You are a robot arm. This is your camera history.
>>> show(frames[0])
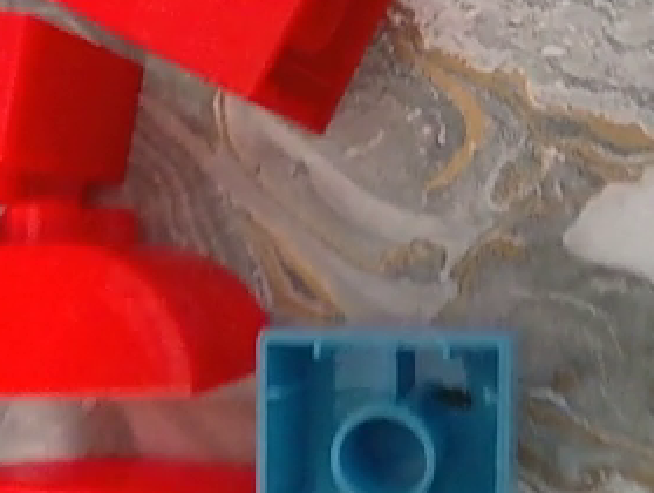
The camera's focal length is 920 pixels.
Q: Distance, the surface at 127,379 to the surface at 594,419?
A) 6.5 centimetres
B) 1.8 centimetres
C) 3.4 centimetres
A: A
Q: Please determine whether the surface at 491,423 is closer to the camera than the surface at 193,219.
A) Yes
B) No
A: A
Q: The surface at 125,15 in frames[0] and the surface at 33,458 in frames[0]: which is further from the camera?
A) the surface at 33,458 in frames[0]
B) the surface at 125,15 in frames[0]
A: A
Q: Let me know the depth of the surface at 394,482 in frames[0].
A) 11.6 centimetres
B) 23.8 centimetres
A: A
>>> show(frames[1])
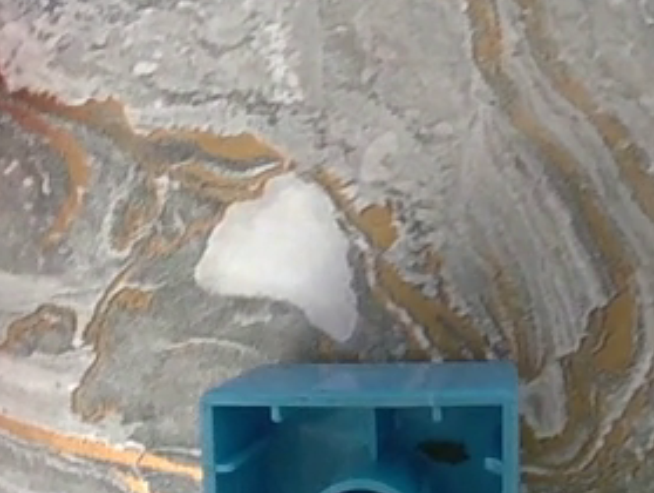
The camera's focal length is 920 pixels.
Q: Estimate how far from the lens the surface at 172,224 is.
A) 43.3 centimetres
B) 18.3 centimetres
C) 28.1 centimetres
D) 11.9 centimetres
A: D
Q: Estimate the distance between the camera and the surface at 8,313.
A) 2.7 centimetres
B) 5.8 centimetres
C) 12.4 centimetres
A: C
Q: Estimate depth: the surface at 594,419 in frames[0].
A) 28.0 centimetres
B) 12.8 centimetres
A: B
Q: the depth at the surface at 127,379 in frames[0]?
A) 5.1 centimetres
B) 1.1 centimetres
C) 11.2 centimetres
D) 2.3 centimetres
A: C
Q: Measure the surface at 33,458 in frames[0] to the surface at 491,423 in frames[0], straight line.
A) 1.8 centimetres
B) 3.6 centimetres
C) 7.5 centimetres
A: C
